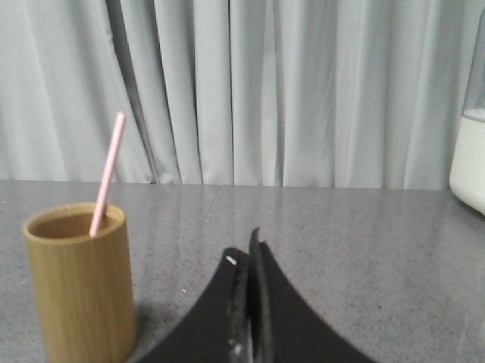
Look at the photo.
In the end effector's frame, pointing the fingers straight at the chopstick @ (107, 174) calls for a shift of 13.1 cm left and 5.5 cm down.
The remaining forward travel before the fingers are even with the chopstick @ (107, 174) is 23.4 cm.
